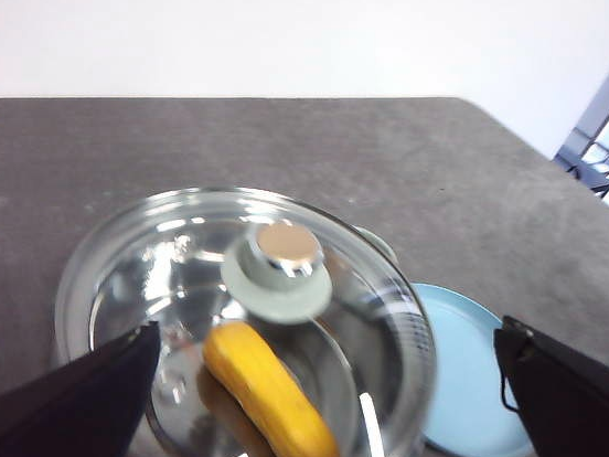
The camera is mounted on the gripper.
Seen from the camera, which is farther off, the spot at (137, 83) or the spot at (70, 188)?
The spot at (137, 83).

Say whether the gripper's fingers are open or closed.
open

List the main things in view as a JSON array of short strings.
["shiny round cookware with a knob", "elongated yellow object", "light blue plate", "dark table", "black gripper fingers"]

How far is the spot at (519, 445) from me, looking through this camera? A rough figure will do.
About 18 inches.

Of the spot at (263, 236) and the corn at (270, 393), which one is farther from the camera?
The corn at (270, 393).

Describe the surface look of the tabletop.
It is dark grey-brown with a faintly mottled surface.

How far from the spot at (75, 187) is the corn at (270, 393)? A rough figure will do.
About 14 inches.

